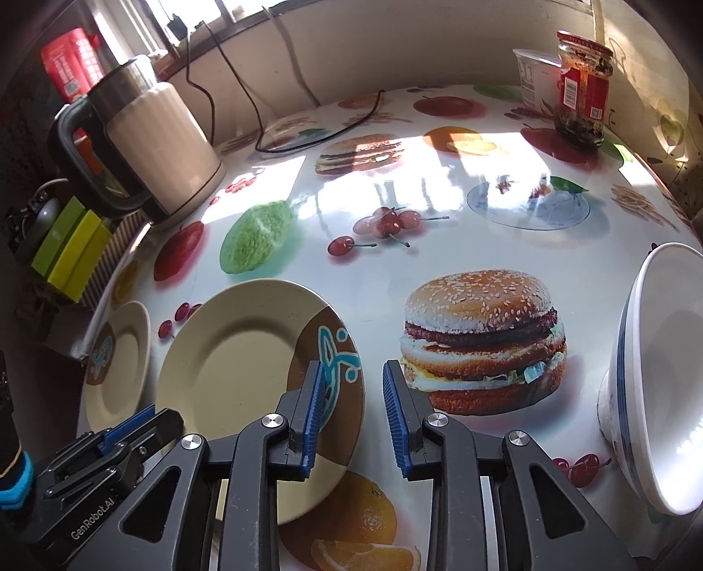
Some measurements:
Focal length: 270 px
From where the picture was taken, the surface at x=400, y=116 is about 27.8 cm away.
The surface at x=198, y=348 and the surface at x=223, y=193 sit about 21.5 cm from each other.
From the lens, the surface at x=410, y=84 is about 34.7 cm away.
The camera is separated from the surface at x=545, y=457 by 5.0 cm.
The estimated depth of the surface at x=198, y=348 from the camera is 16.1 cm.
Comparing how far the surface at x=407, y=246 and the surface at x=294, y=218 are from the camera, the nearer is the surface at x=407, y=246.
